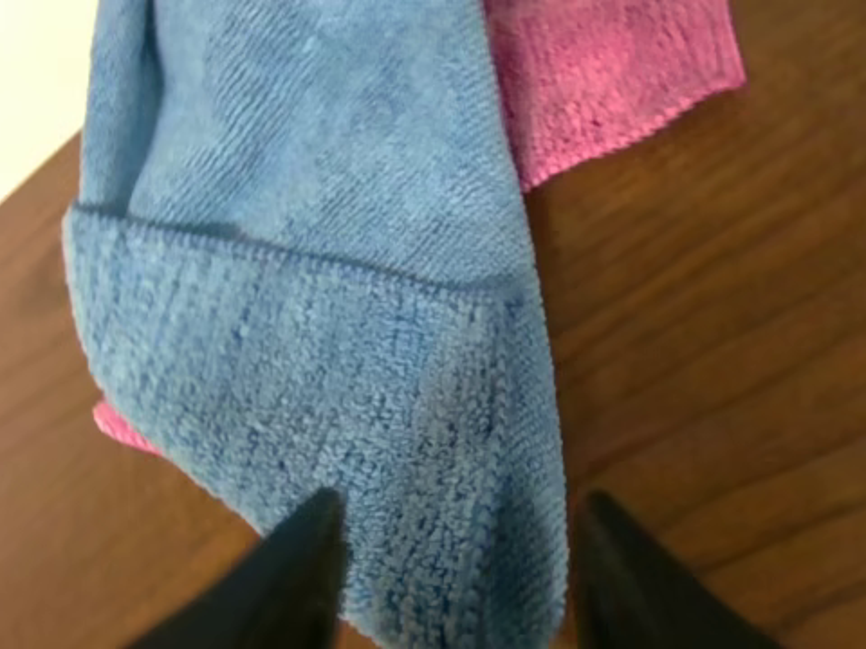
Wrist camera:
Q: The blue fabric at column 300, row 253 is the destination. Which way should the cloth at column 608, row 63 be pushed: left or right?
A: left
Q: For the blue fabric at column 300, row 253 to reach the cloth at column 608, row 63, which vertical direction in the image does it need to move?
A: up
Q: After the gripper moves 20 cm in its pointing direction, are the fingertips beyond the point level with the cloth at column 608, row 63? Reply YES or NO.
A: YES
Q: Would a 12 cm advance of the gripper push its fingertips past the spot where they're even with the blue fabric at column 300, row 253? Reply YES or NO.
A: YES
